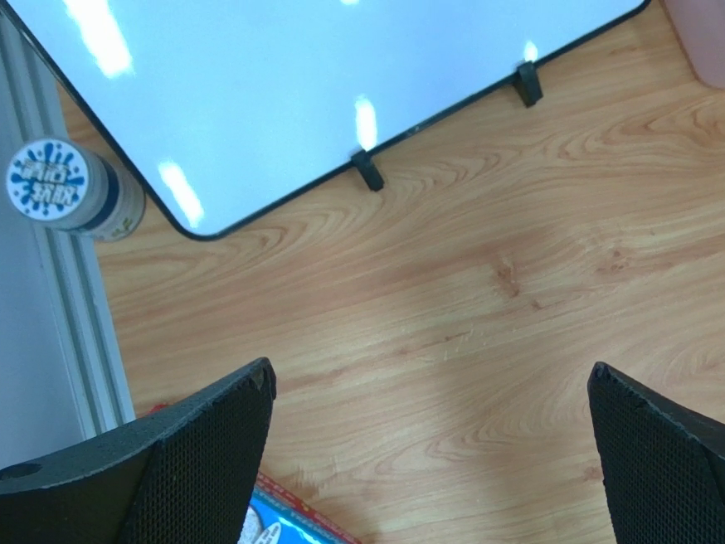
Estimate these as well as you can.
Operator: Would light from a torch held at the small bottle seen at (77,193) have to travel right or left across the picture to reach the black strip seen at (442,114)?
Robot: right
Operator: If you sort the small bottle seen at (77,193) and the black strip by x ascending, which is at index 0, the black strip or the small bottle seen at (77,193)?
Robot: the small bottle
